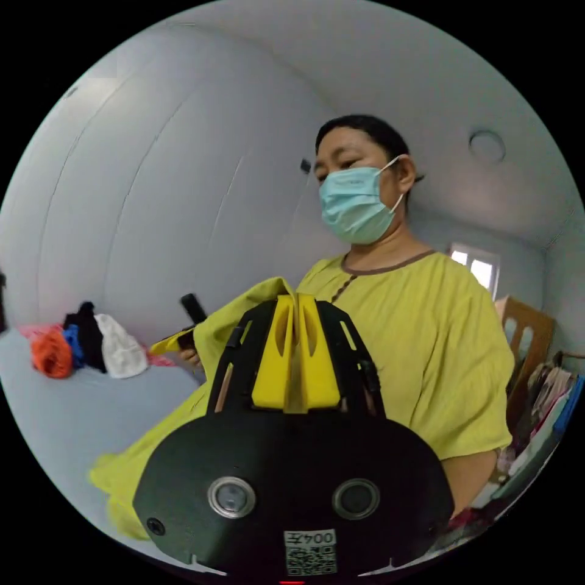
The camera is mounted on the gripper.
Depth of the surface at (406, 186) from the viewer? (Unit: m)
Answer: Maybe 0.279 m.
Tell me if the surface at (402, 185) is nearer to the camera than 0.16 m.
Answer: no
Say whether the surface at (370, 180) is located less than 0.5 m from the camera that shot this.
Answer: yes
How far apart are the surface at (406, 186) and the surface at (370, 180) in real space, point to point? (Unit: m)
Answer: 0.105 m
